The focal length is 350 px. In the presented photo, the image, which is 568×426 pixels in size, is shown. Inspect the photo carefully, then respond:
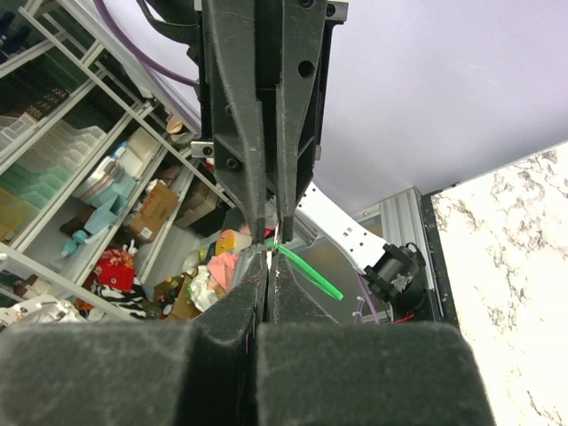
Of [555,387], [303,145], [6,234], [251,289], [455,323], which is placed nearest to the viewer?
[251,289]

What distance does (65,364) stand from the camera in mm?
31

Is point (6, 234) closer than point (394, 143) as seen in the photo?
No

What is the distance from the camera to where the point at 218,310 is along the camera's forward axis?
0.09 m

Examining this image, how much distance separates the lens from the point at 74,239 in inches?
84.54

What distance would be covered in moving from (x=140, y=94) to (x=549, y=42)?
2.60m

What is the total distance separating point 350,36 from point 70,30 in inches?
96.16

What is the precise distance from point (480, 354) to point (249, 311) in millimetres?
562

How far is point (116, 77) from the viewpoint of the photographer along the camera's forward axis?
249.0cm

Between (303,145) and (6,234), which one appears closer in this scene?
(303,145)

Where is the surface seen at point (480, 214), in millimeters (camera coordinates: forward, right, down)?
(671, 377, -1)

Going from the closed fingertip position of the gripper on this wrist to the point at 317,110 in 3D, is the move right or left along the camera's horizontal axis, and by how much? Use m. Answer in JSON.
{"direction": "right", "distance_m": 0.023}

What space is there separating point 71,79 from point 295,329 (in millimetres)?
2833

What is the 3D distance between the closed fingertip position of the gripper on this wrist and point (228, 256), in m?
2.13

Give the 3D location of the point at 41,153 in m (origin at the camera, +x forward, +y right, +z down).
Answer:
(2.058, -1.465, -0.370)

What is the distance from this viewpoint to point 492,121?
68.1 centimetres

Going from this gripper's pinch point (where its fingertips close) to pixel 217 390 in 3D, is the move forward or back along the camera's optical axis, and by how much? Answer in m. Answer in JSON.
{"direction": "back", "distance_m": 0.100}

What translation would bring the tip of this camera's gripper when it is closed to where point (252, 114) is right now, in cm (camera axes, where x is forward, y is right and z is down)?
(0.7, -0.9, -6.5)

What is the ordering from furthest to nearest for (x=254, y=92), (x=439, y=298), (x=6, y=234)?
(x=6, y=234)
(x=439, y=298)
(x=254, y=92)

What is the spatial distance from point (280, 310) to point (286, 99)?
10.4cm

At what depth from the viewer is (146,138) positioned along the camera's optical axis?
2.60 m

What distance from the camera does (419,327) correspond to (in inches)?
1.31

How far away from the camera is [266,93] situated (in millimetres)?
166

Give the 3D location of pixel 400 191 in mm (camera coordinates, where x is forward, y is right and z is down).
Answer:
(845, 277, -57)

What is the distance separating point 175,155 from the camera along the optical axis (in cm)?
264.4

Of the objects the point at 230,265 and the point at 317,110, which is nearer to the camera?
the point at 317,110

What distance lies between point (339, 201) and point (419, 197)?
193mm
